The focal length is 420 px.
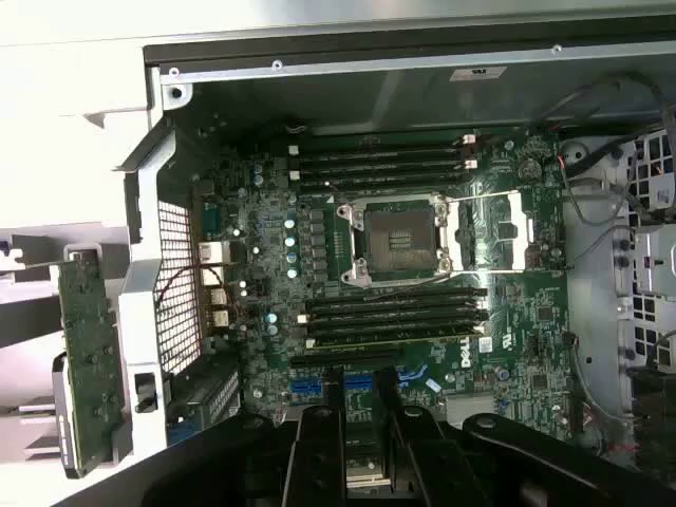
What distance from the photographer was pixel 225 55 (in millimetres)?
199

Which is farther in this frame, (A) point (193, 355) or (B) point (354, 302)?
(B) point (354, 302)

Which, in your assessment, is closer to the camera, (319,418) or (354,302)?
(319,418)

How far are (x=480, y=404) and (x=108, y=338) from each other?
1.026ft

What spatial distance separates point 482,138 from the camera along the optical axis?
33.9 centimetres

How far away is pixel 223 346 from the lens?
1.113 feet

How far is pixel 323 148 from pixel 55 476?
0.38 metres

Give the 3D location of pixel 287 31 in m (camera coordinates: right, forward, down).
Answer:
(-0.043, 0.362, -0.199)

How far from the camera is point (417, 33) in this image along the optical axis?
0.20 meters

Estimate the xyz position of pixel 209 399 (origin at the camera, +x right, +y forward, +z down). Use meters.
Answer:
(-0.080, 0.260, 0.089)

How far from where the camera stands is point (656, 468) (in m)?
0.30

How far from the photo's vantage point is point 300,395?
1.157ft

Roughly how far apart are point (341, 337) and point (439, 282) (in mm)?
95

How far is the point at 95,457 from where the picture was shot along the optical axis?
309mm

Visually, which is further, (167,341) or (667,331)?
(667,331)

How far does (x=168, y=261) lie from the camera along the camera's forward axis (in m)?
0.26

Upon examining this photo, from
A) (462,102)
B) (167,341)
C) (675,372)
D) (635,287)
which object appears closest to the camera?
(167,341)

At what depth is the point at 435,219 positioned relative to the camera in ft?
1.15

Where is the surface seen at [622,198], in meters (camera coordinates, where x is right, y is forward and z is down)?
(0.240, 0.346, -0.051)

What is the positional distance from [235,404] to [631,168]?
0.37 metres

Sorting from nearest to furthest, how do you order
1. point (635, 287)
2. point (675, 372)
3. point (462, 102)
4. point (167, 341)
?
1. point (167, 341)
2. point (462, 102)
3. point (675, 372)
4. point (635, 287)

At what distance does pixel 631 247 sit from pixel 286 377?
12.58 inches

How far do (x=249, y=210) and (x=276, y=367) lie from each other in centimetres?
13.4
